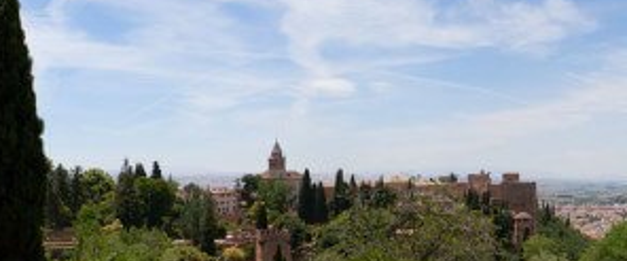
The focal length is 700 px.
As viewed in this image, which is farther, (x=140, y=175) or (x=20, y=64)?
(x=140, y=175)

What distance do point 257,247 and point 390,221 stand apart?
24.7 meters

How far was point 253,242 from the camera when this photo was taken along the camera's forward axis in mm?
60742

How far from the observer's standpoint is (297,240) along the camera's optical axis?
217 feet

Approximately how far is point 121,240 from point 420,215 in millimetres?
22872

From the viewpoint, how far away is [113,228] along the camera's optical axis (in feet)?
209

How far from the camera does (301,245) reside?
209 ft

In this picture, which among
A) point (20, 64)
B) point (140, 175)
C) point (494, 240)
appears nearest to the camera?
point (20, 64)

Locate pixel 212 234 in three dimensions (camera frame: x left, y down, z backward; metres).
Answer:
(8.07, 8.44, -58.16)

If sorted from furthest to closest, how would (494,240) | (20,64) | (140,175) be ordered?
(140,175) → (494,240) → (20,64)

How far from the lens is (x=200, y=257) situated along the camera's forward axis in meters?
27.1

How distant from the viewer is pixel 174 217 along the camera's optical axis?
253ft

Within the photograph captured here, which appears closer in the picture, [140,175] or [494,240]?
[494,240]

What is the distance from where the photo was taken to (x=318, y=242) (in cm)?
5356

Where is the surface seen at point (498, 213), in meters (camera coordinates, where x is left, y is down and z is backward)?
(-16.98, 7.47, -62.79)

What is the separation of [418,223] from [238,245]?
108 ft

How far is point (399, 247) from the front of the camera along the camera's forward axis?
29.3m

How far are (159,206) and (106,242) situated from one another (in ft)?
115

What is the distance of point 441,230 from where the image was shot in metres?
29.4

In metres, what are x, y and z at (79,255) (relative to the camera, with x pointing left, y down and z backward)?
(13.59, 7.28, -42.23)

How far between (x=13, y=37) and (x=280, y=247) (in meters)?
38.5

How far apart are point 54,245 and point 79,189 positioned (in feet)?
70.4
